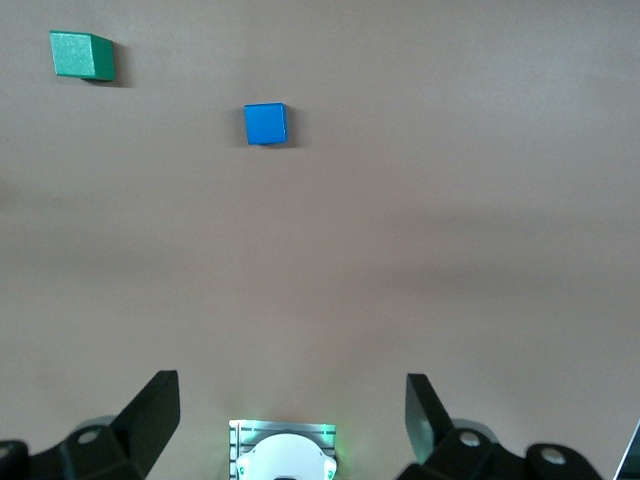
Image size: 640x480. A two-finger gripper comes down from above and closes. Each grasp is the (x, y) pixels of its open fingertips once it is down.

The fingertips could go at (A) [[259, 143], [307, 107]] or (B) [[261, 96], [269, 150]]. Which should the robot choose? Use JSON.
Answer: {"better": "B", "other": "finger_hits_object"}

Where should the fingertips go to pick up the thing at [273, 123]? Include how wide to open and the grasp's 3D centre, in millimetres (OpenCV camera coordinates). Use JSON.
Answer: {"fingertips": [[241, 124], [295, 122]], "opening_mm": 74, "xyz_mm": [-73, -161, 526]}

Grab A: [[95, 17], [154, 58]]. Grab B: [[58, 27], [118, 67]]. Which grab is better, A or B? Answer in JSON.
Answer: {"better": "B", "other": "misses"}

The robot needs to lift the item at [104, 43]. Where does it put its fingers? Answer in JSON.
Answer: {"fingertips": [[73, 86], [101, 28]]}

